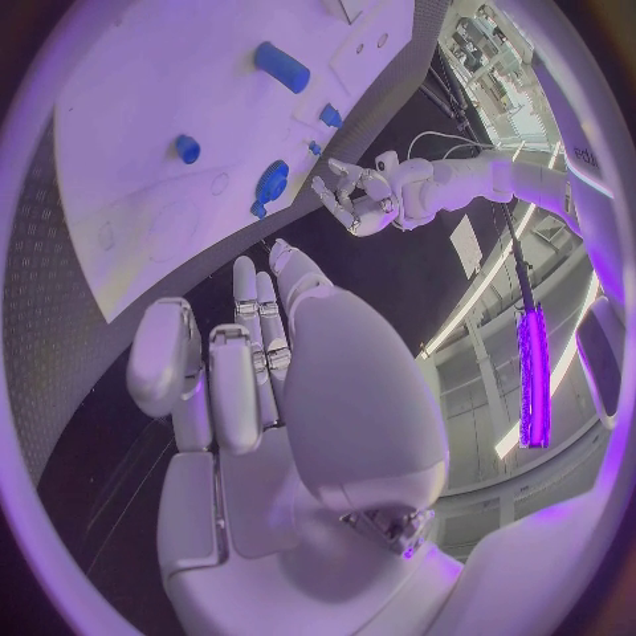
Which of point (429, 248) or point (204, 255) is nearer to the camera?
point (204, 255)

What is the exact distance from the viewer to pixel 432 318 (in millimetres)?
1060

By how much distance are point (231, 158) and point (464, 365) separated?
148.91 inches

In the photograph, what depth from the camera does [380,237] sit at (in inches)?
40.04

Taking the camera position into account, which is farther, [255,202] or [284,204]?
[284,204]

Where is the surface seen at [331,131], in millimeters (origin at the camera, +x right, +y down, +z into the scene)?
(39, -288, 275)

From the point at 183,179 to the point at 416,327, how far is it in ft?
4.208

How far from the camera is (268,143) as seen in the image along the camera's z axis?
6.85 inches

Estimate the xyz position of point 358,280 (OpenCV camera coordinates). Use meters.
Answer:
(0.294, -0.187, 1.096)

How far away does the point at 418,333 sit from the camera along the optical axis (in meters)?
1.094

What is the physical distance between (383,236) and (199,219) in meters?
1.065

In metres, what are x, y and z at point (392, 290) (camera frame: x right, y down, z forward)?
(0.517, -0.135, 1.069)

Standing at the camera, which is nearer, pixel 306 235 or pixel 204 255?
pixel 204 255

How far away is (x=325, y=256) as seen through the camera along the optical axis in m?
1.103

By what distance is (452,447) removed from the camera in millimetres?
2048

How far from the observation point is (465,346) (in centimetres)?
251.5

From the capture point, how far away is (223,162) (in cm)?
13.9

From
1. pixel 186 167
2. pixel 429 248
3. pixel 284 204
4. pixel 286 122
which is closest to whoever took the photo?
pixel 186 167

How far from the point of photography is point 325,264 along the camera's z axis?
110.4 centimetres

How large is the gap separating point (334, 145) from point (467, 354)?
359.5 centimetres

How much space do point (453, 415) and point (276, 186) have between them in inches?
146.21

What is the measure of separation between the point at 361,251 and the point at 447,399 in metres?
3.183

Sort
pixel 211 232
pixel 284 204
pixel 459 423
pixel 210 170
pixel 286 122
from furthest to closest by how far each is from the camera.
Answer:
pixel 459 423 > pixel 284 204 > pixel 211 232 > pixel 286 122 > pixel 210 170
